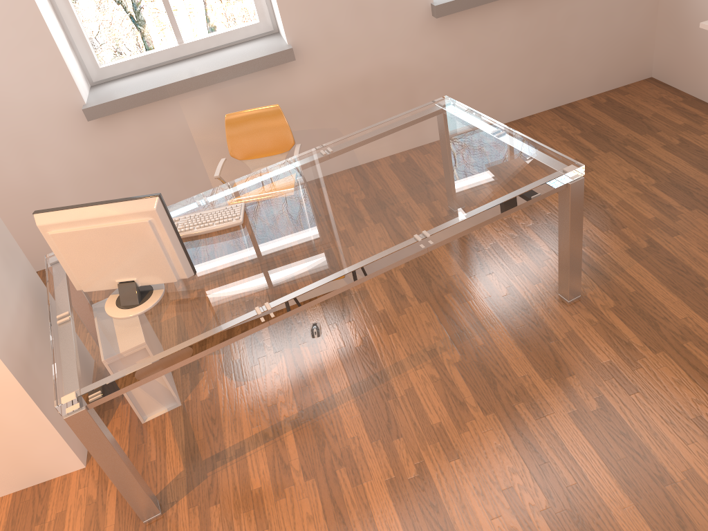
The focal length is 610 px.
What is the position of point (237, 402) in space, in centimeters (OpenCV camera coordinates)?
(-56, 65, 294)

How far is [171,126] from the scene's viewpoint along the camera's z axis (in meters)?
3.99

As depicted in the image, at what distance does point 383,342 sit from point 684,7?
10.6ft

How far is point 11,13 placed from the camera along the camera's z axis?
341 centimetres

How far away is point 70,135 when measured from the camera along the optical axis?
3.85m

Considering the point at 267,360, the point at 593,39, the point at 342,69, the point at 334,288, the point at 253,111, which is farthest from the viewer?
the point at 593,39

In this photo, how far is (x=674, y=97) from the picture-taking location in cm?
441

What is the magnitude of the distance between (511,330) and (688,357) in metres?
0.76

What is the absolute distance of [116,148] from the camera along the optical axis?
3970mm

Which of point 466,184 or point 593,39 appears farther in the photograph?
point 593,39

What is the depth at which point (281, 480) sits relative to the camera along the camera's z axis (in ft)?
8.35

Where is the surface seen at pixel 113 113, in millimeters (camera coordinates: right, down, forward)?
(-1480, -932, 3766)

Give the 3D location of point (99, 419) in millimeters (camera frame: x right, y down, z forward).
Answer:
(-928, 560, 2233)

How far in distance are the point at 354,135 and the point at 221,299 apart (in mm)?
1321

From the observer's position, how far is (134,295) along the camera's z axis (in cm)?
242

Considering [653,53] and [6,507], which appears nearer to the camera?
[6,507]

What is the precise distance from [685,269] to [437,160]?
4.47 ft

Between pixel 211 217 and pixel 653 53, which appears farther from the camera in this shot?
pixel 653 53

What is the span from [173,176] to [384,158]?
1.82 meters

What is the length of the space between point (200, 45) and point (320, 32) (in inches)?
32.3

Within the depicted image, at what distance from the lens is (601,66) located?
15.0 feet

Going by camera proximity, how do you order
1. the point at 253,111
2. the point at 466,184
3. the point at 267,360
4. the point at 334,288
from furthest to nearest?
the point at 253,111
the point at 267,360
the point at 466,184
the point at 334,288

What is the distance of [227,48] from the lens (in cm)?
412
